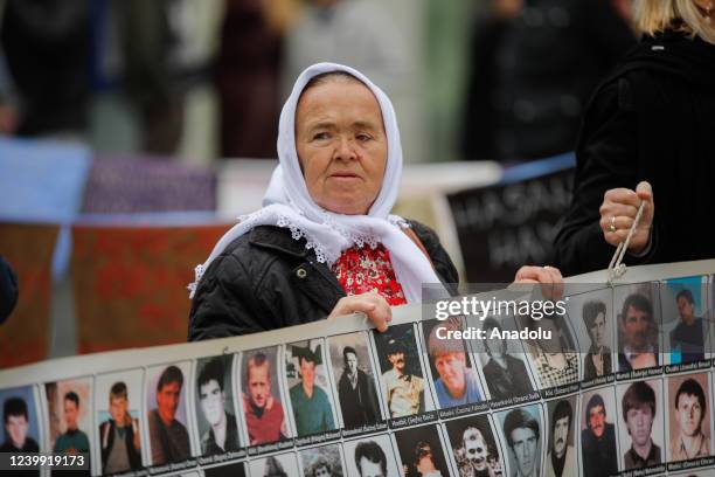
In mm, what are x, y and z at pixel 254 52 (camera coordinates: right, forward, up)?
(-784, 16884, 1413)

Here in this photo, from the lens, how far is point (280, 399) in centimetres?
498

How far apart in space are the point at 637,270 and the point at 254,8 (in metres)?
11.6

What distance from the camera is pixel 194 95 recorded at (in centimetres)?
1703

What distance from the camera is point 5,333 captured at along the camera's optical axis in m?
10.1

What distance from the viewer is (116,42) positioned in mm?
16654

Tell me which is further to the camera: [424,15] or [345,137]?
[424,15]

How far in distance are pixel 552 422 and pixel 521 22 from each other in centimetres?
809

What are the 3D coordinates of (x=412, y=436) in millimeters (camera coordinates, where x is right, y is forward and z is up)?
(126, 5042, -448)

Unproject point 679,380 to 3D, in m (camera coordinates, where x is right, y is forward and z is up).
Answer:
(0.79, 5.44, -0.35)

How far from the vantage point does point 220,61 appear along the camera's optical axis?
1705 cm

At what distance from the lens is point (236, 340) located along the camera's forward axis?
499 centimetres

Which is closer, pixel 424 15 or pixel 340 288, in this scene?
pixel 340 288

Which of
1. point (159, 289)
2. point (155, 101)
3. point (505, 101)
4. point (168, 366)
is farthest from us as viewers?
point (155, 101)

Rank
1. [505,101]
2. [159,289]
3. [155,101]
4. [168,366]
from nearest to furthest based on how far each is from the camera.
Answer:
[168,366] < [159,289] < [505,101] < [155,101]

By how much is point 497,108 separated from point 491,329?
1001 centimetres

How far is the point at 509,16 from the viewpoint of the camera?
1587 centimetres

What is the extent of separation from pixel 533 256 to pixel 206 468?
636 cm

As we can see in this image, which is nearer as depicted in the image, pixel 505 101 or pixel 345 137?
pixel 345 137

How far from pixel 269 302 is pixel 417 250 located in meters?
0.50

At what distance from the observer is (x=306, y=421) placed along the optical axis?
4975 millimetres

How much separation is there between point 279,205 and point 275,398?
813mm

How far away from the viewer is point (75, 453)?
15.7 ft
